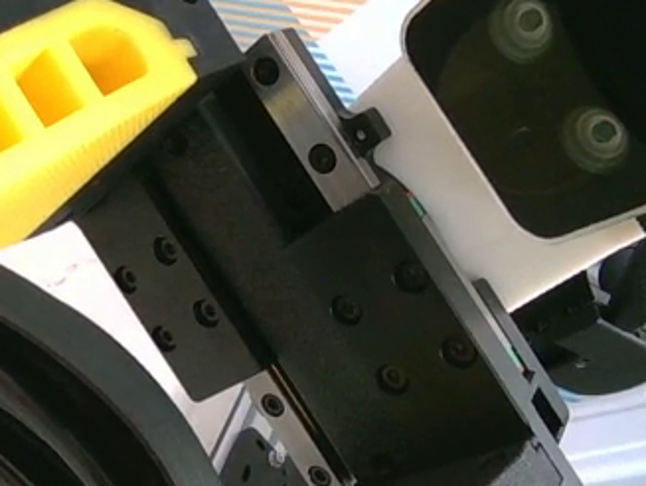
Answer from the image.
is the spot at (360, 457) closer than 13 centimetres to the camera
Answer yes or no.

No.

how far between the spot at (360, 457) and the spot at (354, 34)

It comes to 561 millimetres.

